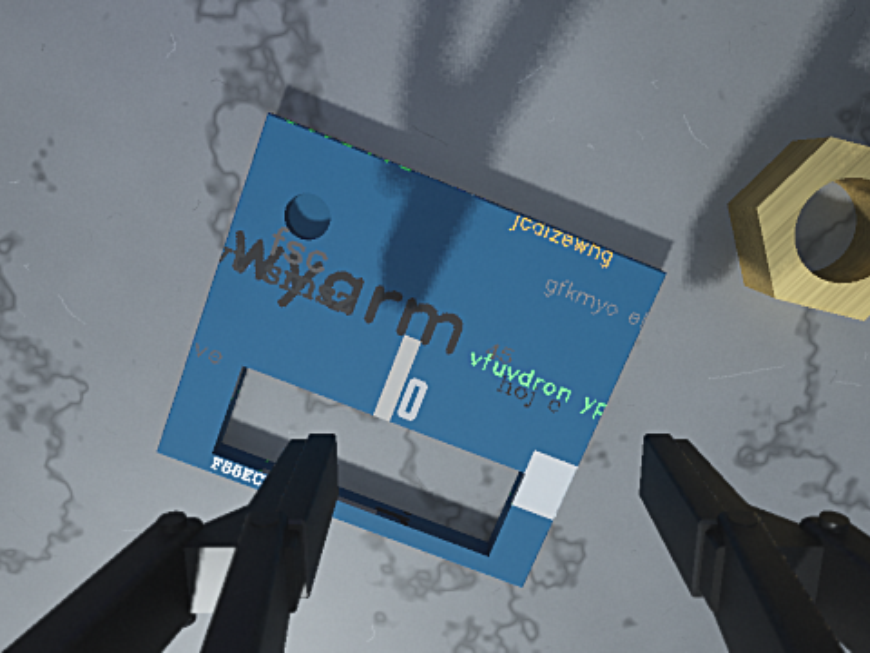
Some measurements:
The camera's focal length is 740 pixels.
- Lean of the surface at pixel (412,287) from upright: 90 deg
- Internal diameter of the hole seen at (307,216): 0.5 in
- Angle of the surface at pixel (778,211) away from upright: 90 deg
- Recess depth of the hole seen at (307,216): 0.2 in
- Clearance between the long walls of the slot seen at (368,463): 1.0 in
